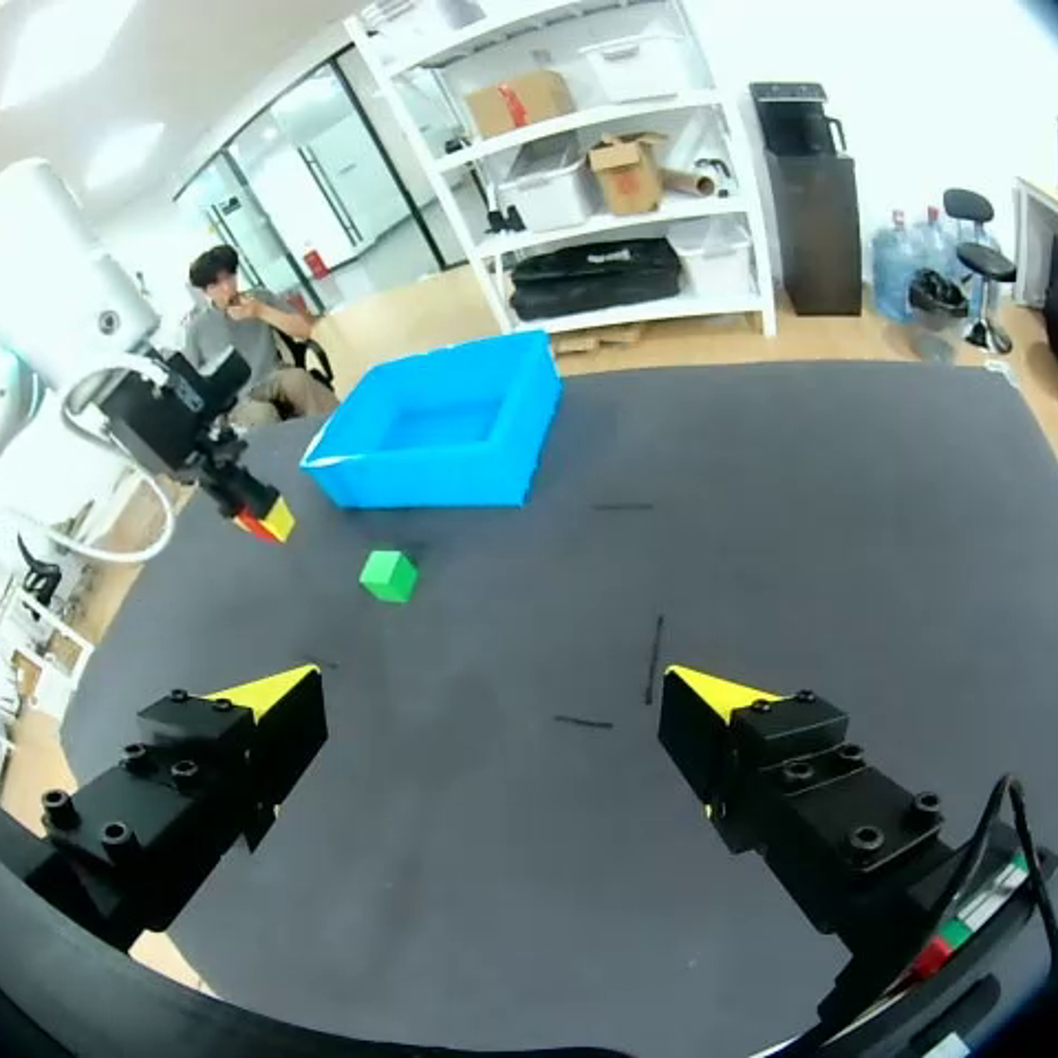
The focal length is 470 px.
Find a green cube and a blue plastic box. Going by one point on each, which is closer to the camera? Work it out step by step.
Green cube: at (389, 574), depth ≈ 35.1 cm
Blue plastic box: at (441, 428), depth ≈ 50.1 cm
Depths: 35.1 < 50.1
Answer: green cube
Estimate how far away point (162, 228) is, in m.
2.89
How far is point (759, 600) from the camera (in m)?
0.26
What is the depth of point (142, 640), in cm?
48.5
